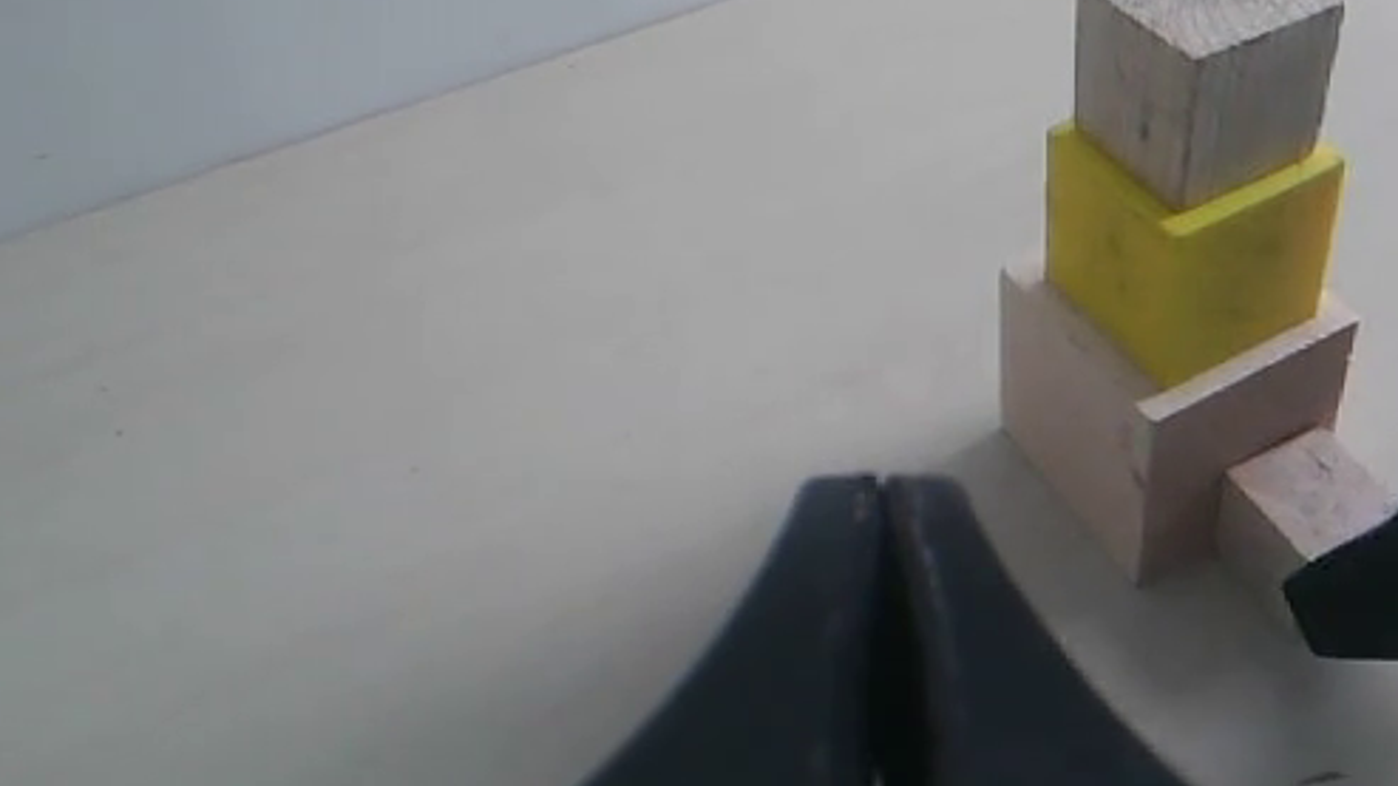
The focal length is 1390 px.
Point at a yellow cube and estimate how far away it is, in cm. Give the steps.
Position in the image: (1198, 285)
Endpoints: (1047, 249), (1326, 274)
Apparent size = √((1326 - 1047)² + (274 - 249)²) = 280 px
True size ≈ 7.6 cm
Depth = focal length · true size / apparent size = 1390 · 7.6 / 280 = 37.7 cm
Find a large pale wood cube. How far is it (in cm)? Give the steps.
Position in the image: (1203, 38)
Endpoints: (1075, 115), (1343, 14)
Apparent size = √((1343 - 1075)² + (115 - 14)²) = 286 px
True size ≈ 7.0 cm
Depth = focal length · true size / apparent size = 1390 · 7.0 / 286 = 34.0 cm
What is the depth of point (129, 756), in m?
0.391
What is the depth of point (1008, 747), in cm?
7.6
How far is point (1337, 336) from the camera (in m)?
0.394
